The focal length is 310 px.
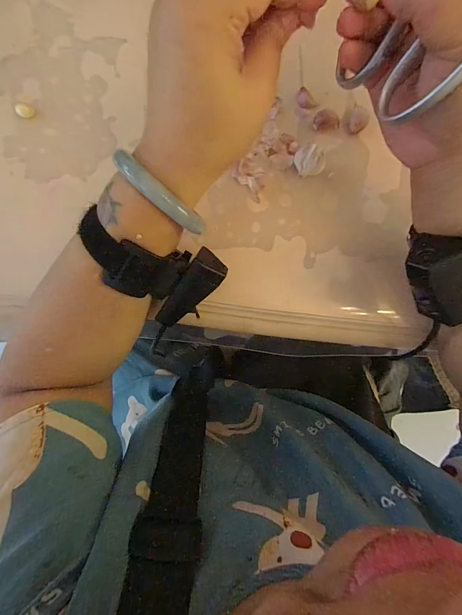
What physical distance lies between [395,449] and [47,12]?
0.532m

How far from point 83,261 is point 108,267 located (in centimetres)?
1.9

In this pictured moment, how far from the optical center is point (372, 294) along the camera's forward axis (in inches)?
11.27

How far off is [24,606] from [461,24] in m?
0.359

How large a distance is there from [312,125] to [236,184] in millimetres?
94

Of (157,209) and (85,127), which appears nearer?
(157,209)

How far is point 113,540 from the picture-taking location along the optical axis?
196 millimetres

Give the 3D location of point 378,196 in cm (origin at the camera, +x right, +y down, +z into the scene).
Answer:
(14.2, -10.6, 29.4)

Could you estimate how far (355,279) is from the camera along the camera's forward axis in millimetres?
288

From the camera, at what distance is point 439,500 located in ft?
0.749

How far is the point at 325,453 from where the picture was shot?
0.309m

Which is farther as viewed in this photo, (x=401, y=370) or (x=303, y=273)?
(x=401, y=370)

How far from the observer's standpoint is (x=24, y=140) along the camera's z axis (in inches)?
11.51

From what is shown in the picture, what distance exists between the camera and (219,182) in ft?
0.955

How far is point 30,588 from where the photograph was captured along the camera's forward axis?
16.1cm

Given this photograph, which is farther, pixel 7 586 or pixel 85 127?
pixel 85 127

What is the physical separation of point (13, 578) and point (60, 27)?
1.451ft

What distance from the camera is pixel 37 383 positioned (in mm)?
242

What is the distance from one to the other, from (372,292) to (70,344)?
0.263 m

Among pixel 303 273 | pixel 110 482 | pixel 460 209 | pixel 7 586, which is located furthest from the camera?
pixel 303 273

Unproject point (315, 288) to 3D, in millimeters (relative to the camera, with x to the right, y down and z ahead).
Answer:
(80, -18, 290)

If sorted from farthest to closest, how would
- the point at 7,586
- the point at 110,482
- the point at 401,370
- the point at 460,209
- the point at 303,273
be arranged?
1. the point at 401,370
2. the point at 303,273
3. the point at 110,482
4. the point at 460,209
5. the point at 7,586

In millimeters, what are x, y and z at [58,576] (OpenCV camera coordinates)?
(-95, 148, 168)
